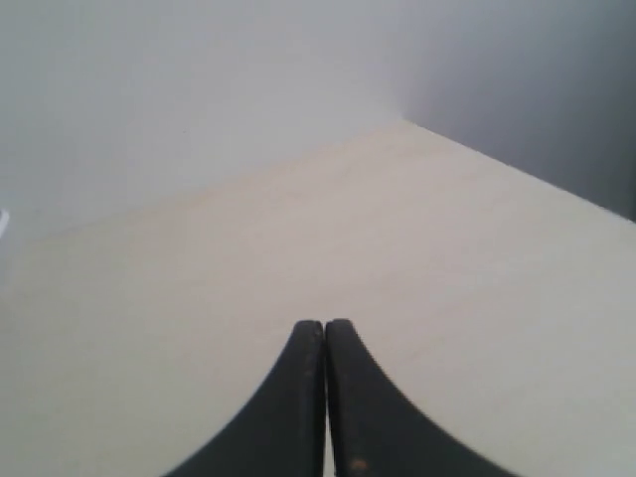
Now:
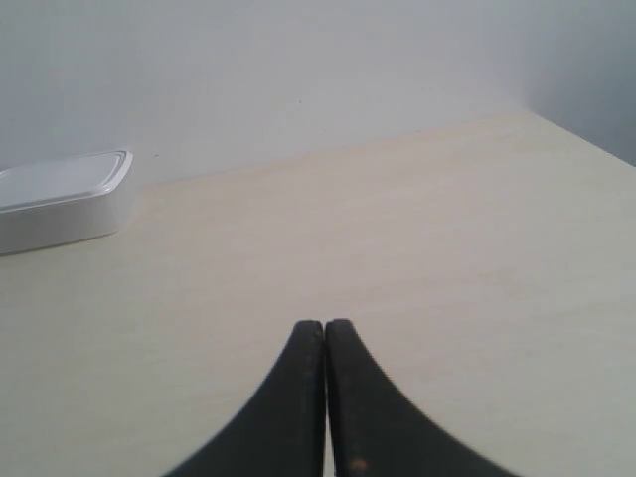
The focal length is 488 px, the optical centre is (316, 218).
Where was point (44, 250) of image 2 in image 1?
out of view
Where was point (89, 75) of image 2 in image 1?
out of view
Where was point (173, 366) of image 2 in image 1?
[66, 436]
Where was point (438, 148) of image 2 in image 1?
[327, 168]
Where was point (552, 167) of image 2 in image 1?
[428, 174]
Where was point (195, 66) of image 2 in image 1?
[66, 113]
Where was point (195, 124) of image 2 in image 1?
[75, 173]
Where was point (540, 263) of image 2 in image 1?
[423, 266]
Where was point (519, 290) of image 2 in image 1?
[406, 294]
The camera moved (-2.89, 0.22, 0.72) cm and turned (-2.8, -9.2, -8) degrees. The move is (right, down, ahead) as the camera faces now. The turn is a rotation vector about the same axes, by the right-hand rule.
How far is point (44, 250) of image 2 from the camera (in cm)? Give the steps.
Same point in image 1: out of view, so can't triangulate
Depth by eye: about 58.2 cm
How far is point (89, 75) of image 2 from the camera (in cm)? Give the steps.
Same point in image 1: out of view, so can't triangulate
Depth by eye: about 62.8 cm
